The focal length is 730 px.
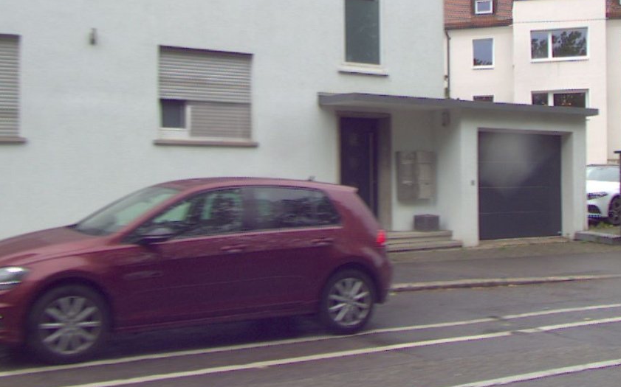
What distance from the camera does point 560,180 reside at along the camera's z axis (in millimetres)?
16054

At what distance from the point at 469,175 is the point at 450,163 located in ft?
1.45

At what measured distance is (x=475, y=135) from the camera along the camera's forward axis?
1492cm

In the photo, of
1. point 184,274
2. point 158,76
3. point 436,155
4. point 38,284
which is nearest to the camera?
point 38,284

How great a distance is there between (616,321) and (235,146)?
6990 millimetres

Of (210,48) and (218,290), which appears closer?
(218,290)

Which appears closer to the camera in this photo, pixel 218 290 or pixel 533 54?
pixel 218 290

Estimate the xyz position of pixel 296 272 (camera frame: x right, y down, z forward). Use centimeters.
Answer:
(-14, 70, 674)

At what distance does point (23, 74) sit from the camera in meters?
10.8

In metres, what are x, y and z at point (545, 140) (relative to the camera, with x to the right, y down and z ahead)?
(5.13, -1.12, 16.05)

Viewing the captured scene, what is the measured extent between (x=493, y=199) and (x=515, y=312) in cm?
740

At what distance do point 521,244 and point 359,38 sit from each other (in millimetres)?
4896

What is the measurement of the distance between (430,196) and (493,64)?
27.3m

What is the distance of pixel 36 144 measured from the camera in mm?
10914

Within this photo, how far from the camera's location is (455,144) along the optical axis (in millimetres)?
14289

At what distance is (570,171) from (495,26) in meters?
25.9

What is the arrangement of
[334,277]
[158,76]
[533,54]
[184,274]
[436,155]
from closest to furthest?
[184,274]
[334,277]
[158,76]
[436,155]
[533,54]

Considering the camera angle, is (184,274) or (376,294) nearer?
(184,274)

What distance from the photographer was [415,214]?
14.3 m

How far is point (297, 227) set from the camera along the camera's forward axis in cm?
681

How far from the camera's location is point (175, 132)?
1216 cm

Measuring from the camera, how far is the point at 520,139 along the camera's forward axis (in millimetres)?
15569

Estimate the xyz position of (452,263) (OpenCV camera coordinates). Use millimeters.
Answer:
(2178, 1034, 11315)
